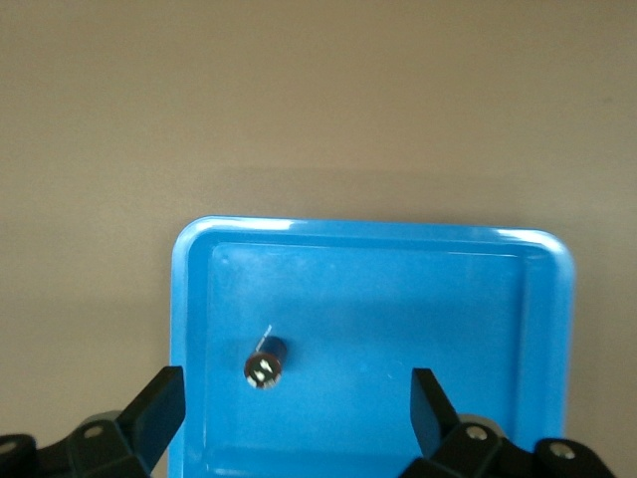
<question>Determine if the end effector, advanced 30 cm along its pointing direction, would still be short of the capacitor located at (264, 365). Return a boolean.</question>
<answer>false</answer>
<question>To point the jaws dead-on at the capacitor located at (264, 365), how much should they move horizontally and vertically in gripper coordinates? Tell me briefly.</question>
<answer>Move 3.5 cm left and 4.7 cm down.</answer>
